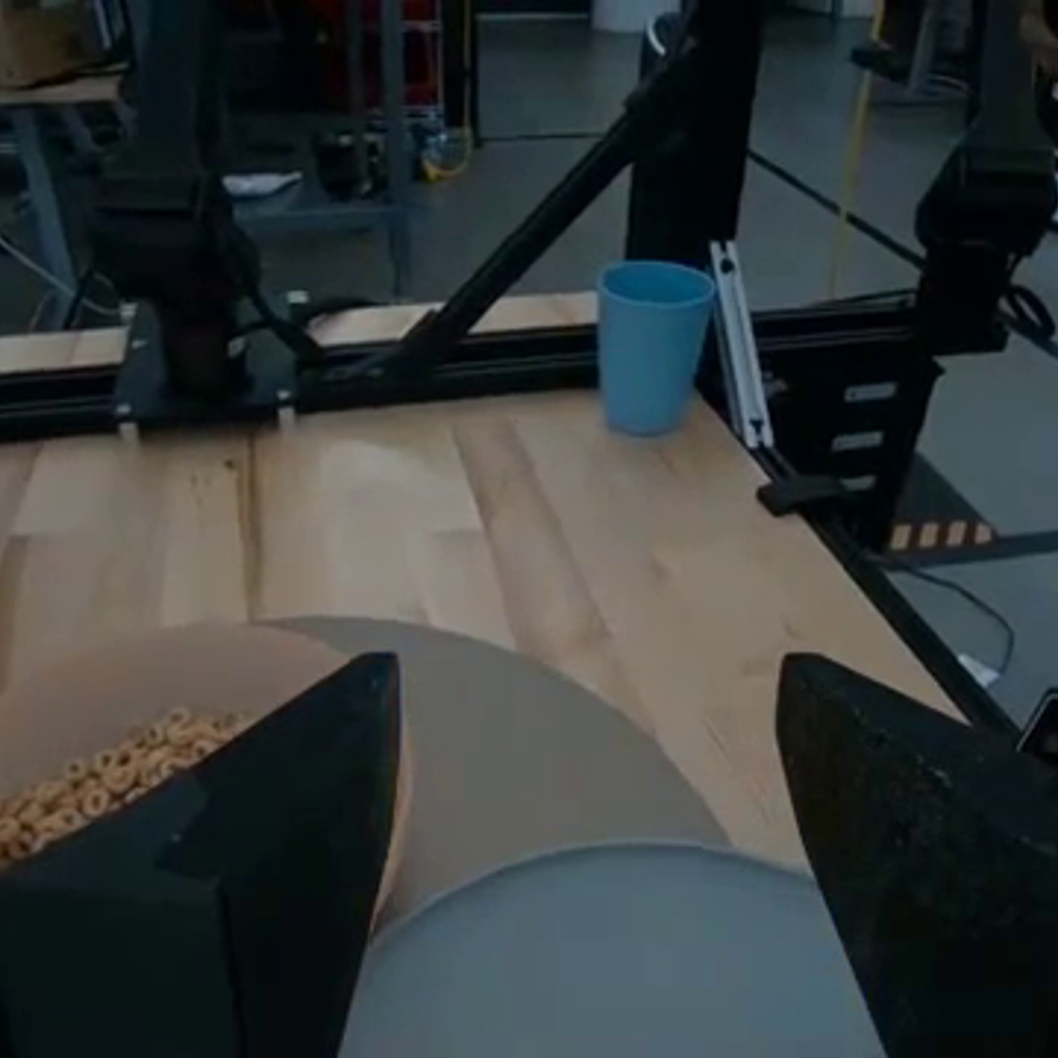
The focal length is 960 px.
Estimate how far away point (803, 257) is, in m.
3.29
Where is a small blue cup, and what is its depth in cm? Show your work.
Position in the image: (653, 292)
Endpoints: (656, 263), (656, 433)
Apparent span = 433 − 263 = 170 px
Physical span ≈ 11.7 cm
Distance from the camera = focal length × physical span ÷ apparent span = 960 × 11.7 ÷ 170 = 66.1 cm
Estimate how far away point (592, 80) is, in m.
4.99
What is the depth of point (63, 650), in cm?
48.2
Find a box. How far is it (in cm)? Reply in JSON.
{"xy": [7, 42], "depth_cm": 218.9}
